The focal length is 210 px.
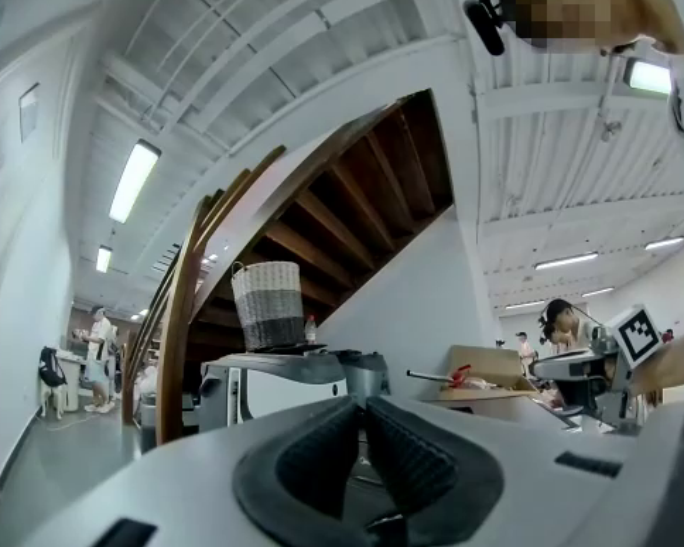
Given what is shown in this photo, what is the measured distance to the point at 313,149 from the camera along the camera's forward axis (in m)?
1.253

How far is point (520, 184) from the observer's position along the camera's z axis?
5.792 feet

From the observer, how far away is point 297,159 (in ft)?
4.272

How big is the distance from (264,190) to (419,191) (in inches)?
49.28

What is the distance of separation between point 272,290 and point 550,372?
1.051 meters

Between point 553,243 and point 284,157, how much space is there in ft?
13.488

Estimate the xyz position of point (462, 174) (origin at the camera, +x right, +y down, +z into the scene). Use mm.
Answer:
(954, -824, 1505)

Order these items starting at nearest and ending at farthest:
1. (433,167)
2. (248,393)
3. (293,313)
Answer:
(248,393)
(293,313)
(433,167)

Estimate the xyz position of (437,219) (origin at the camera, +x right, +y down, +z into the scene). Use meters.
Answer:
(0.998, -0.587, 2.113)

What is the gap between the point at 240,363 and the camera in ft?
2.736

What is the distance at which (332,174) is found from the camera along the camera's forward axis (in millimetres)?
1246

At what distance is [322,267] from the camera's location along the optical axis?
1.748 m

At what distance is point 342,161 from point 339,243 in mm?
612

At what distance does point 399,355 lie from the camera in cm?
185.5

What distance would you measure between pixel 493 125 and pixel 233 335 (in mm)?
2776

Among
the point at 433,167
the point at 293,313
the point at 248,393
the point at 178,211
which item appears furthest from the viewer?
the point at 178,211

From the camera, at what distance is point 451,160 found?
1.392 metres

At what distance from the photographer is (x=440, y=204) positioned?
208.6cm

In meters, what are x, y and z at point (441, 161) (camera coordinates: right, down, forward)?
(0.820, -0.966, 1.606)

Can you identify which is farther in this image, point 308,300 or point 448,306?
point 308,300

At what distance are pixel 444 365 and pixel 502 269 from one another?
3.254 metres

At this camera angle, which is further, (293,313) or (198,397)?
(198,397)

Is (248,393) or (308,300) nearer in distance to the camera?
(248,393)
